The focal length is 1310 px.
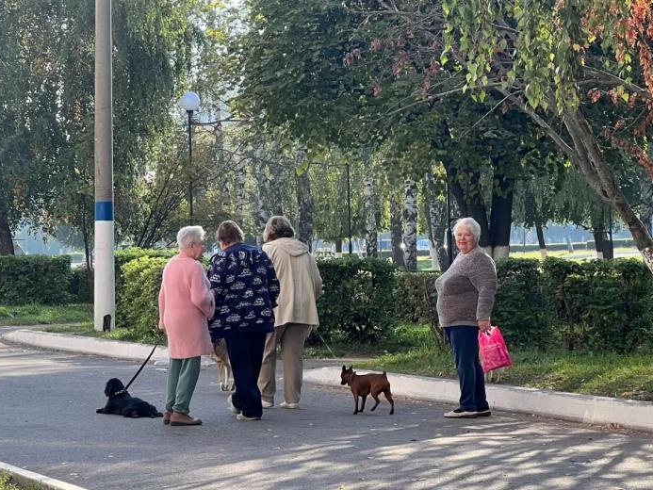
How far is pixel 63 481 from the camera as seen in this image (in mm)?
8247

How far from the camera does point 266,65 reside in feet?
69.4

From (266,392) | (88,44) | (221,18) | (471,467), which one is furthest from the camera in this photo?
(221,18)

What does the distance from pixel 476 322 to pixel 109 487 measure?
4181 mm

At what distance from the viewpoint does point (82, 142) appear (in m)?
33.3

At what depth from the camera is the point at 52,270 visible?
3083 cm

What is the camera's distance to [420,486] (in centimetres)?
789

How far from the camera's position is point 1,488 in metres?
7.46

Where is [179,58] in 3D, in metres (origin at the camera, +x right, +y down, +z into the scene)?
(-3.99, -5.06, 35.53)

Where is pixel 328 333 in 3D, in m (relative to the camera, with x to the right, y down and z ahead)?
(0.02, 1.15, 17.15)

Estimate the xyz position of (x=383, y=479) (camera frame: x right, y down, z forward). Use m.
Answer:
(0.35, 1.45, 8.15)

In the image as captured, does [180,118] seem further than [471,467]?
Yes

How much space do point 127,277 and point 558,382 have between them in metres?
9.85

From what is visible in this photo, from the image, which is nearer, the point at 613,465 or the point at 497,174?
the point at 613,465

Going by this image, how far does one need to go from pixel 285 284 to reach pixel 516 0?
329 cm

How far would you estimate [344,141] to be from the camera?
2184 cm

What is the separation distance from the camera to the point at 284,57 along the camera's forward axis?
21.2m

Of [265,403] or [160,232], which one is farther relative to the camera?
[160,232]

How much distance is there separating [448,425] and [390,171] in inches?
387

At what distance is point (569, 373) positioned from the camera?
40.5 ft

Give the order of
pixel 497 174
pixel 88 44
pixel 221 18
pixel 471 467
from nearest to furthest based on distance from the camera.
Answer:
pixel 471 467 → pixel 497 174 → pixel 88 44 → pixel 221 18

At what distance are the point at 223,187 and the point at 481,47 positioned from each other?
38.2 m

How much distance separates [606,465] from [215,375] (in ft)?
24.6
